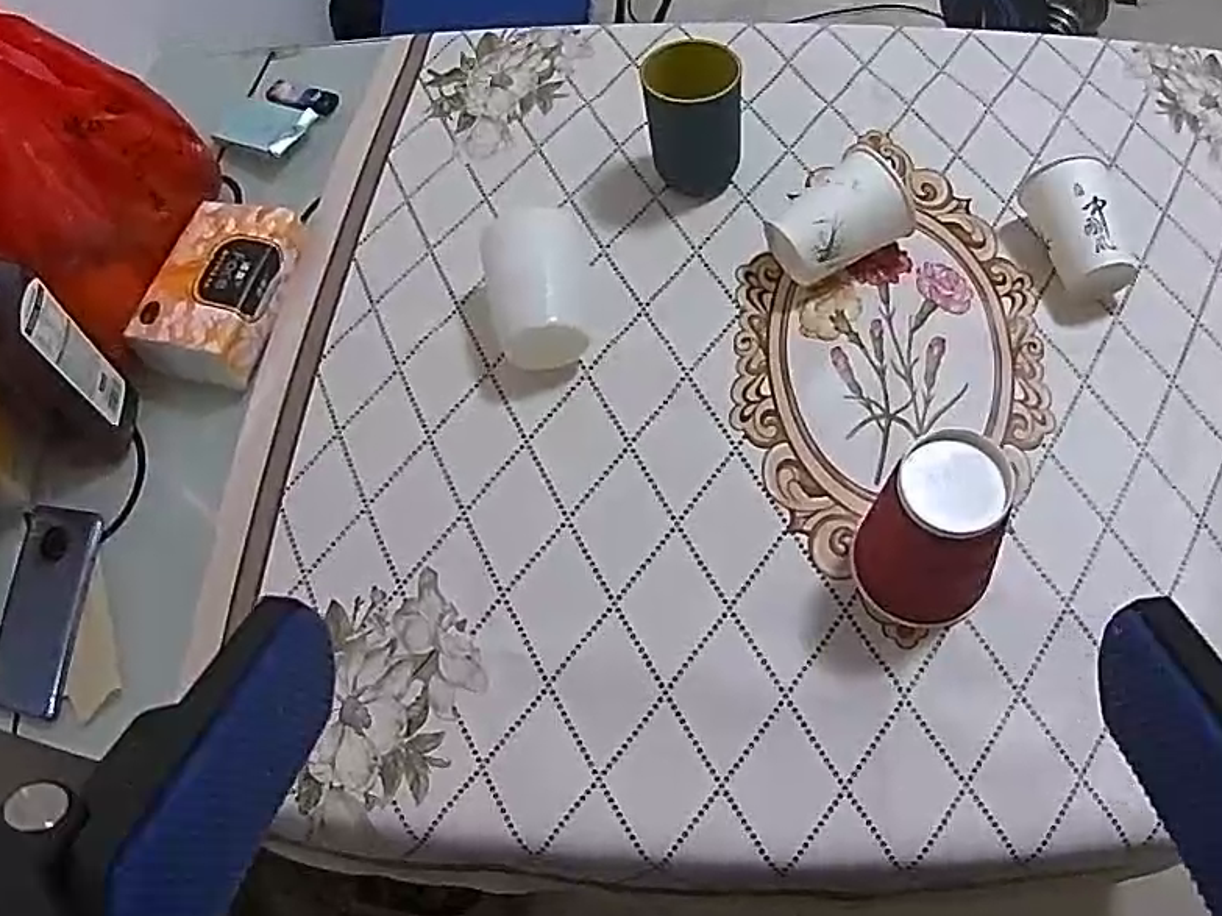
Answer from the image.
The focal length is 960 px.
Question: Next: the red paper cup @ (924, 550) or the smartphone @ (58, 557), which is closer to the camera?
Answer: Between the red paper cup @ (924, 550) and the smartphone @ (58, 557), the one that comes first in depth is the red paper cup.

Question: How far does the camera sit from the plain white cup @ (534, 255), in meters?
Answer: The plain white cup @ (534, 255) has a depth from the camera of 0.633 meters.

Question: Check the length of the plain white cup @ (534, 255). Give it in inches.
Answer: Judging from the image, the plain white cup @ (534, 255) is about 4.3 inches long.

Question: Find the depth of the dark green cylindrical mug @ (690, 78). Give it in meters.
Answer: The dark green cylindrical mug @ (690, 78) appears at a camera distance of 0.698 meters.

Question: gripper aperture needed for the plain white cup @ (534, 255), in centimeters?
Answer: The span of the plain white cup @ (534, 255) from edge to edge is 6.8 centimeters.

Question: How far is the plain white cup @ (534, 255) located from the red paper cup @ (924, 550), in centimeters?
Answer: Going straight from the plain white cup @ (534, 255) to the red paper cup @ (924, 550) covers 32.0 centimeters.

